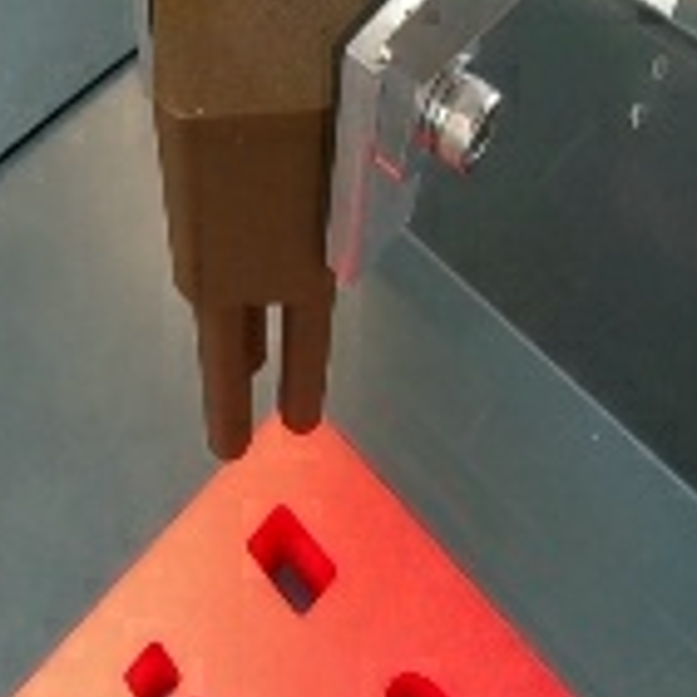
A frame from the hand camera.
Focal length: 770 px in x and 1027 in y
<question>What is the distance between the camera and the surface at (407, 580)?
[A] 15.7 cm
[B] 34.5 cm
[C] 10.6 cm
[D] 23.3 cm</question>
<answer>[B] 34.5 cm</answer>
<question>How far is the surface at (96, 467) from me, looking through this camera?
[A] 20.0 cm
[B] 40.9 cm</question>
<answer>[B] 40.9 cm</answer>
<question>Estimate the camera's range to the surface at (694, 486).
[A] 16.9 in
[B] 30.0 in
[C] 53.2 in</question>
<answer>[A] 16.9 in</answer>
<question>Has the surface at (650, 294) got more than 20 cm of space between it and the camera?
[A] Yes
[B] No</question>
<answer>[A] Yes</answer>
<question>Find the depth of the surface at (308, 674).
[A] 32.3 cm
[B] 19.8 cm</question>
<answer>[A] 32.3 cm</answer>
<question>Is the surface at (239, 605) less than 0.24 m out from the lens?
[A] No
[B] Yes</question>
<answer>[A] No</answer>
